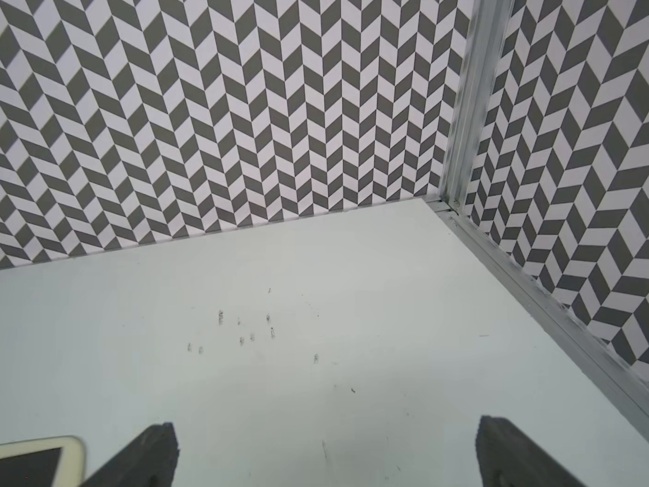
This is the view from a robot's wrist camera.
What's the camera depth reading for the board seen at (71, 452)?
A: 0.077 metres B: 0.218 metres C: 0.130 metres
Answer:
B
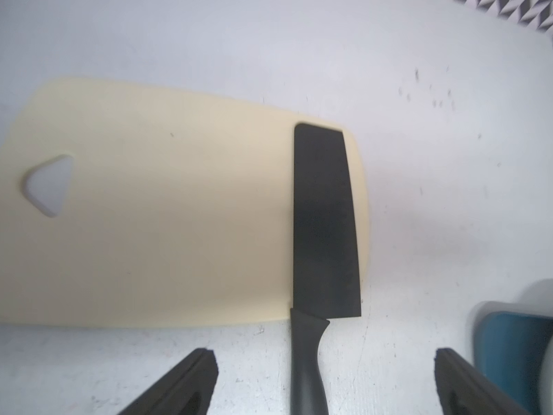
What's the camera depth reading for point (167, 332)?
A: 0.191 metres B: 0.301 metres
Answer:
A
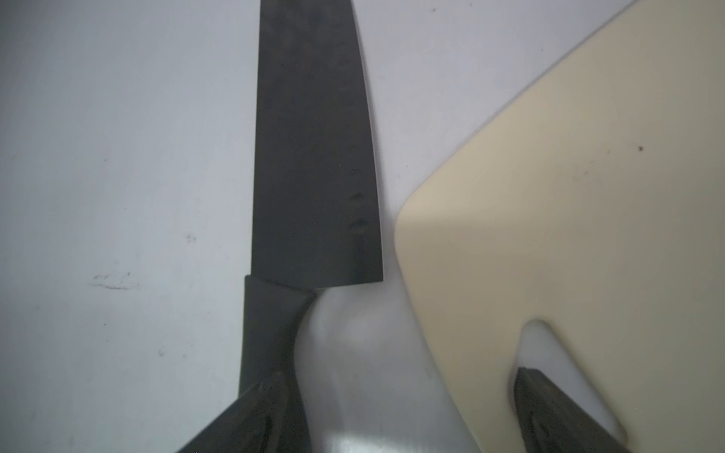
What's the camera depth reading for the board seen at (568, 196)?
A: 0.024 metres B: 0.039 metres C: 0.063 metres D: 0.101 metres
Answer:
D
